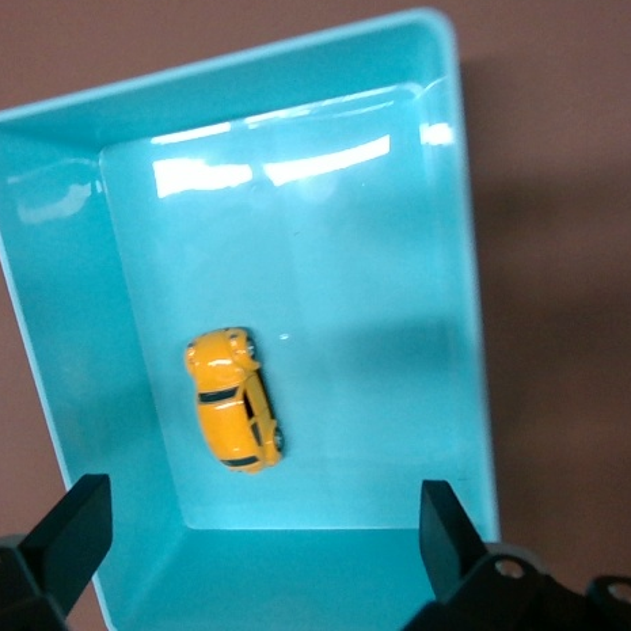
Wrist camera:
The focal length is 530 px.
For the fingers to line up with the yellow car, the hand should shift 2.8 cm left.
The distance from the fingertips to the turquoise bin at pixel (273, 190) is 22.6 cm.
